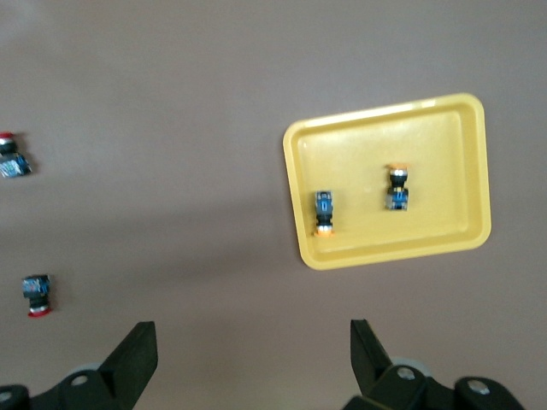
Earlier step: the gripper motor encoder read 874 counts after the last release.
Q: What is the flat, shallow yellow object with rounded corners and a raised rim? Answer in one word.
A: tray
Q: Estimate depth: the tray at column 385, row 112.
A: 554 millimetres.
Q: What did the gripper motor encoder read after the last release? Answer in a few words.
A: 874 counts
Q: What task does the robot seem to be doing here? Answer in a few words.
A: sorting small objects into a container
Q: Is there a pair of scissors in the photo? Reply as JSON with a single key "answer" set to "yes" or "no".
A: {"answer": "no"}
